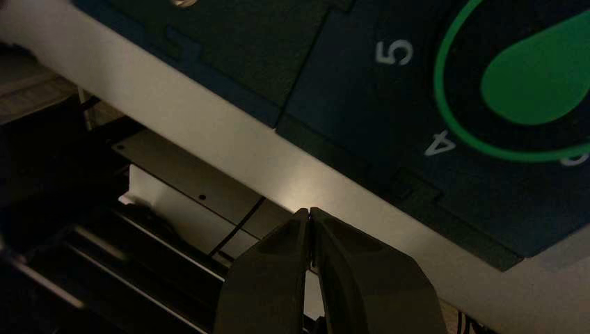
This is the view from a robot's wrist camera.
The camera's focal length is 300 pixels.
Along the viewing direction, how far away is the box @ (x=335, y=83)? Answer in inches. 4 inches
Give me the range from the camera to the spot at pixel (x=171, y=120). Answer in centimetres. 25 centimetres
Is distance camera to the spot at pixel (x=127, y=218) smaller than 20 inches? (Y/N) Y
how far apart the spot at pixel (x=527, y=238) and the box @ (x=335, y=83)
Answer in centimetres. 8 centimetres
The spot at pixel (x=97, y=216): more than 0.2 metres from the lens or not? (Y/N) Y
